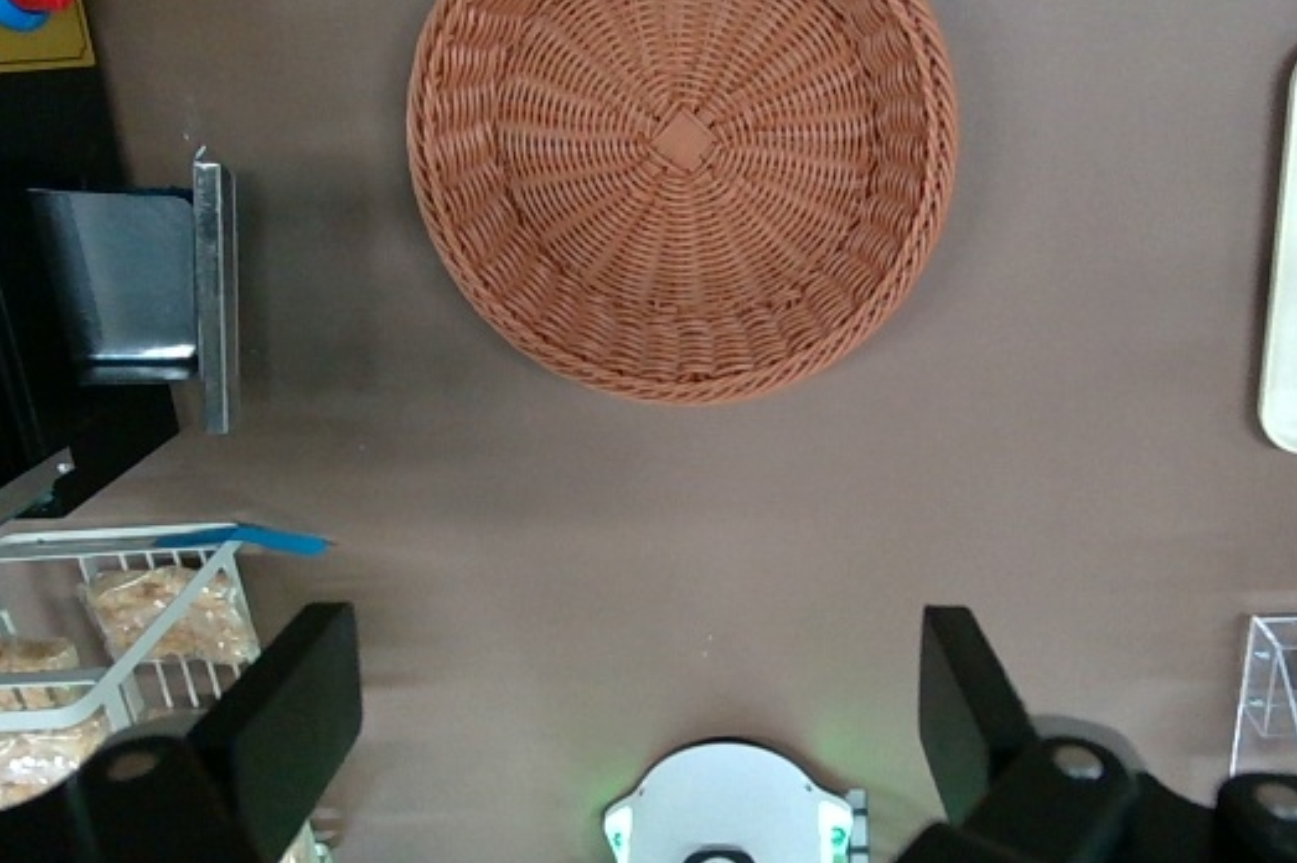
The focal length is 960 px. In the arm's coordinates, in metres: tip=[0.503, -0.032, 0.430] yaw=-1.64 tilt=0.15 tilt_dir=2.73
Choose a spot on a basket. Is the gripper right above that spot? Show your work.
Basket: pixel (680, 90)
Where the gripper would land: (730, 184)
Offset right in the image ~ -0.028 m
Offset up in the image ~ 0.053 m
Image right, in the arm's axes = (cos(yaw), sin(yaw)) = (cos(-1.64), sin(-1.64)) = (-0.069, -0.998)
Image up, in the arm's axes = (-sin(yaw), cos(yaw)) = (0.998, -0.069)
Move = offset right * image right + offset up * image up = -0.028 * (-0.069, -0.998) + 0.053 * (0.998, -0.069) = (0.055, 0.024) m
Target = tip + move = (0.503, -0.032) + (0.055, 0.024) = (0.558, -0.008) m
Length of the move = sqrt(0.055**2 + 0.024**2) = 0.060 m
Lined up (within 0.02 m)? 0.060 >= 0.02, so no
